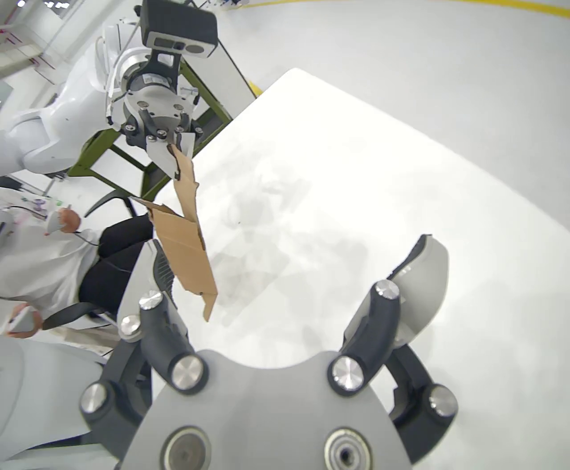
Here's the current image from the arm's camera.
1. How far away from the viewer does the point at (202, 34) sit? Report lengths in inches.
approx. 7.5 in
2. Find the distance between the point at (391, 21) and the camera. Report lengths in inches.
approx. 60.2 in
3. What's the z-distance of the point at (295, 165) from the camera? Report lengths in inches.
approx. 16.1 in
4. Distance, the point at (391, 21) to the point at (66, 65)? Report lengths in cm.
approx. 561.7 cm
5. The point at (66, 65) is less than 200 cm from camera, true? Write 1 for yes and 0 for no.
0
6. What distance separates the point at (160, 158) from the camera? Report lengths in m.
approx. 0.223 m
